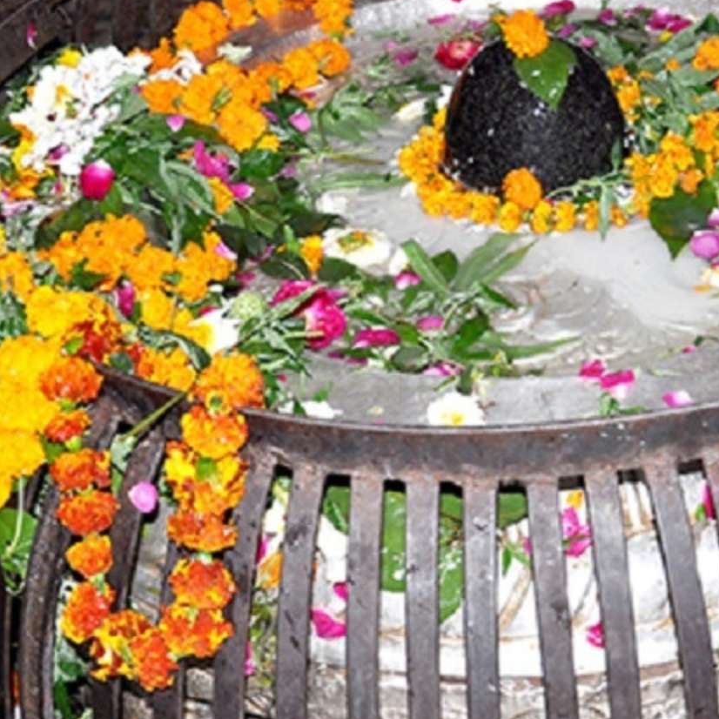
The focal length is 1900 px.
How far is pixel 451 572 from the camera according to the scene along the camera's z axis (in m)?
2.76

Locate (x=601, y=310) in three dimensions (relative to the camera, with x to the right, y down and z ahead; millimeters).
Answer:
(407, -83, 3198)

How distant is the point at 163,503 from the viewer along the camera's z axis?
2932mm

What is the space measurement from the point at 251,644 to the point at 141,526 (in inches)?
9.9

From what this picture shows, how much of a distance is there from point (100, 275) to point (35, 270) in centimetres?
15

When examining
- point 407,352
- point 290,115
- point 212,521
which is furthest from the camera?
point 290,115

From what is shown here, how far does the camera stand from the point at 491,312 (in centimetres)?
320

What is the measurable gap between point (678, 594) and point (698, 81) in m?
1.40

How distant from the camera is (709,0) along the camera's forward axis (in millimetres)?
3942

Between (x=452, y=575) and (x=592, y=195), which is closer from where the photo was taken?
(x=452, y=575)

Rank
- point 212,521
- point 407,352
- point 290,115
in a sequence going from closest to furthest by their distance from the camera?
1. point 212,521
2. point 407,352
3. point 290,115

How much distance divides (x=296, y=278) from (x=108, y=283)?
34 cm

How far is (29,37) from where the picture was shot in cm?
384

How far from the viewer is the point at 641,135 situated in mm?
3542

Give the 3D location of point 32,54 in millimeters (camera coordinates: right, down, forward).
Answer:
(-662, -618, 3862)

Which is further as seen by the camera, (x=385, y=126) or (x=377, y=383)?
(x=385, y=126)

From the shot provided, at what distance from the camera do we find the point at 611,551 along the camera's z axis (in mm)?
2496

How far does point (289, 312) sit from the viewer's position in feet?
10.1

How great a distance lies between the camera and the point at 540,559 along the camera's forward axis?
2.49m

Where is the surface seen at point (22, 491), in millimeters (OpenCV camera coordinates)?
(-514, 201, 2918)

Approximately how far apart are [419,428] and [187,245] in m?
0.94

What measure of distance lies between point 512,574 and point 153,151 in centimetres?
109
